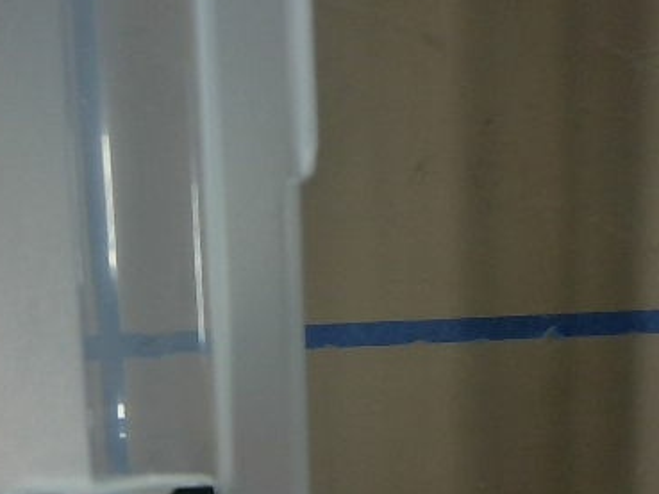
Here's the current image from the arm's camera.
the surface at column 367, row 186 observed depth:
13 in
the surface at column 393, row 49 depth (from camera):
12 in
the surface at column 393, row 49 / the surface at column 249, row 409 distance:
6 in
the surface at column 492, row 0 depth estimate:
12 in
straight-line distance the surface at column 347, row 350 to the surface at column 492, row 0:
6 in
